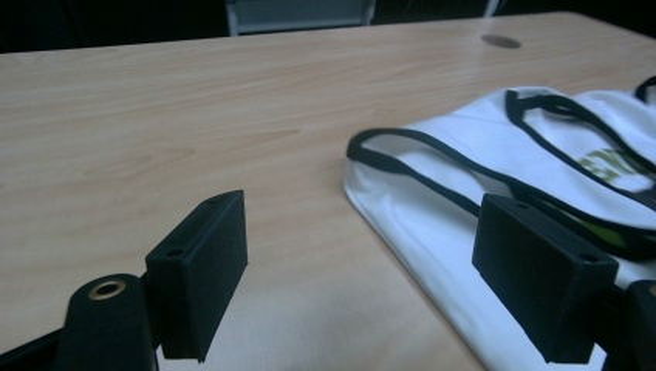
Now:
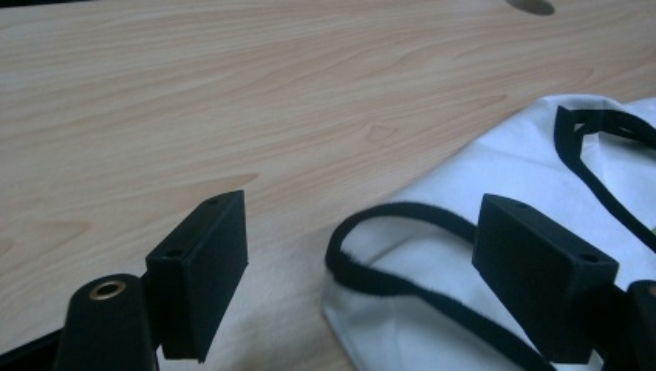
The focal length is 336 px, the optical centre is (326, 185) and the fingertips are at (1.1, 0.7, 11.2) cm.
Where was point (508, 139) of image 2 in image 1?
[473, 111]
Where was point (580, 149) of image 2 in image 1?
[524, 115]
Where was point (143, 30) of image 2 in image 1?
[215, 56]
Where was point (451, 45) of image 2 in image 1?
[437, 65]
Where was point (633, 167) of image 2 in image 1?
[571, 132]
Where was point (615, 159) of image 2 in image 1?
[556, 128]
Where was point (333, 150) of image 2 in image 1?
[350, 120]
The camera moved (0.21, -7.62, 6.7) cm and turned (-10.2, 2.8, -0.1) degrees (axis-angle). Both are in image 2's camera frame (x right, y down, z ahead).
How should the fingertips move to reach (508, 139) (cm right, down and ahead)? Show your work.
Match in image 1: (473, 111)
Lens distortion: small
Without the rotation = (473, 111) rotated by (10.2, -2.8, 0.1) degrees = (462, 48)
Parallax in y = 48 - 139 = -91 px
Pixels from centre = 48 - 185 = -137 px
Depth = (focal length * move down - pixels from centre * move ahead) / parallax = (336 * (-7.62) - (-137) * 6.7) / (-91) = (-2560.32 - (-917.9)) / (-91) = -1642.42 / (-91) = 18.0 cm
Right of the camera = (x - centre x) * depth / focal length = (508 - 326) * 18.0 / 336 = 9.8 cm
Down from the camera = (y - centre y) * depth / focal length = (139 - 185) * 18.0 / 336 = -2.5 cm
Offset = (right, down, depth) - fingertips = (9.8, -2.5, 18.0) - (1.1, 0.7, 11.2) = (8.7, -3.2, 6.8) cm
Is that point where the fingertips would close? no
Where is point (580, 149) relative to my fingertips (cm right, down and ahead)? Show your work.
Match in image 1: (524, 115)
Lens distortion: small
Without the rotation = (524, 115) rotated by (10.2, -2.8, 0.1) degrees = (513, 53)
Parallax in y = 53 - 149 = -96 px
Pixels from centre = 53 - 185 = -132 px
Depth = (focal length * move down - pixels from centre * move ahead) / parallax = (336 * (-7.62) - (-132) * 6.7) / (-96) = (-2560.32 - (-884.4)) / (-96) = -1675.92 / (-96) = 17.5 cm
Right of the camera: about 13.4 cm
Down from the camera: about -1.9 cm
Offset = (right, down, depth) - fingertips = (13.4, -1.9, 17.5) - (1.1, 0.7, 11.2) = (12.3, -2.6, 6.3) cm
Is that point where the fingertips would close? no
